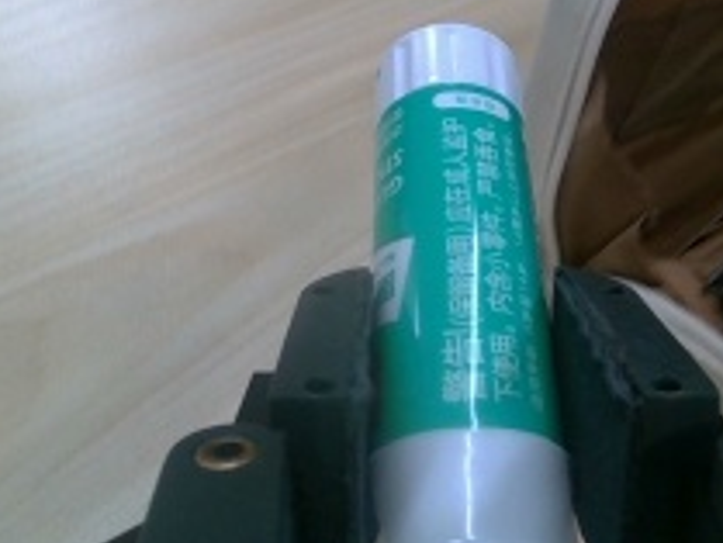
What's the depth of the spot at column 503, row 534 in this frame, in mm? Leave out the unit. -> 81
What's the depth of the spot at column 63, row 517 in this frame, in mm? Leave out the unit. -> 160
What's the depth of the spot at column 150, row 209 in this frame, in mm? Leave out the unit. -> 212
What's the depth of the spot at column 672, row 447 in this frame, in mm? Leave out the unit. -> 75
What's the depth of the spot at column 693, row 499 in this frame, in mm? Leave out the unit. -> 76
